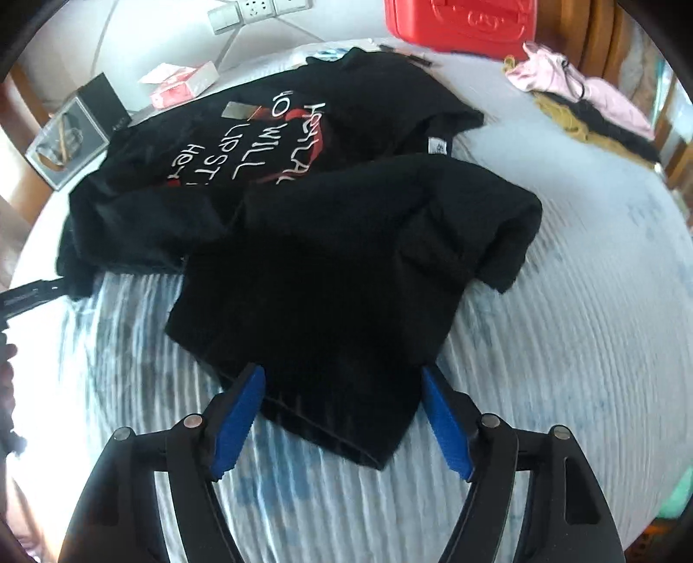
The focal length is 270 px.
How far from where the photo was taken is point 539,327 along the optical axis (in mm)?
119

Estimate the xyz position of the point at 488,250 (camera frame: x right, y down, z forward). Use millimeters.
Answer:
(75, -23, 121)

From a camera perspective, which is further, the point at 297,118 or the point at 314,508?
the point at 297,118

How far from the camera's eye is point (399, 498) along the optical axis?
97 millimetres

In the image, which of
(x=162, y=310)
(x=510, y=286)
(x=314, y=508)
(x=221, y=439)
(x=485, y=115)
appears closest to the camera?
(x=221, y=439)

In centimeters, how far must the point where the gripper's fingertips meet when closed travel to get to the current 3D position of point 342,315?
2.6

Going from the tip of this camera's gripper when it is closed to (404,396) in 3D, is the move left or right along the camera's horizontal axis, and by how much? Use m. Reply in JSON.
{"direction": "right", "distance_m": 0.027}

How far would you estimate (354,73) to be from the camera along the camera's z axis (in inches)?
9.61

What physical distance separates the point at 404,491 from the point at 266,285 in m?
0.126

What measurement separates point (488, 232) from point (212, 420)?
0.140 m

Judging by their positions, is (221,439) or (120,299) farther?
(120,299)

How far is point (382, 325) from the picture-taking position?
0.415 feet

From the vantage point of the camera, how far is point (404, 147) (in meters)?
0.178

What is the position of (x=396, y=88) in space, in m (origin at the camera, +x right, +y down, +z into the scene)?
(0.058, -0.221, 0.219)

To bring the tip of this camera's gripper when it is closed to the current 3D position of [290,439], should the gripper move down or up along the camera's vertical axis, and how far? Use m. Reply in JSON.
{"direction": "down", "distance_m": 0.033}

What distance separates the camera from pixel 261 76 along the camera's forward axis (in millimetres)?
311

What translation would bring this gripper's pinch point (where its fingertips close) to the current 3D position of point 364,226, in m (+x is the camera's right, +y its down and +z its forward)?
(0.010, -0.072, 0.007)

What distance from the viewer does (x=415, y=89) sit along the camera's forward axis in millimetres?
215

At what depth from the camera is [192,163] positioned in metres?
0.212

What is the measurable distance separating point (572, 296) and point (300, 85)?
34.1 centimetres

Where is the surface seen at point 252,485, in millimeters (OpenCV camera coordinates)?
(-46, 97, 106)

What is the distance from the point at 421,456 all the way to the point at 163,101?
616mm

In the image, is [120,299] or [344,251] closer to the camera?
[344,251]

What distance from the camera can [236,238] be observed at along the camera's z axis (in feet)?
0.496

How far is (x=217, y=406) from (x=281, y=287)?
0.074 m

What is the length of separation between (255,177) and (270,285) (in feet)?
0.327

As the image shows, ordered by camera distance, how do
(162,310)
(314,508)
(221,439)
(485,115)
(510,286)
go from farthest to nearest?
(485,115) > (162,310) > (510,286) > (314,508) > (221,439)
